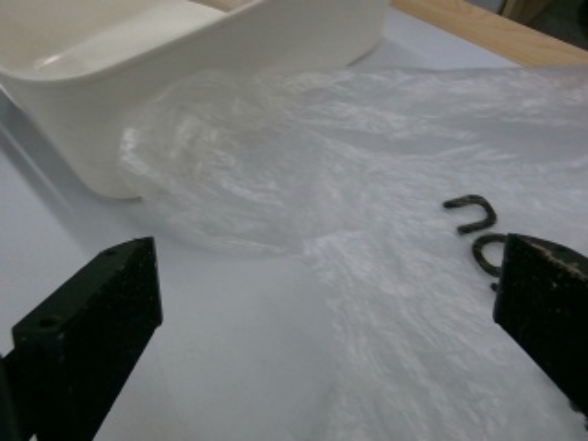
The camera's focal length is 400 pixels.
the bin wall located at <100, 127> range from camera - 18.5 cm
the spot at <263, 83> range from camera - 24.3 cm
the spot at <451, 366> range from camera - 18.4 cm
the spot at <559, 353> range from camera - 7.8 cm
the spot at <28, 109> range from camera - 17.6 cm
the spot at <370, 76> range from camera - 30.8 cm
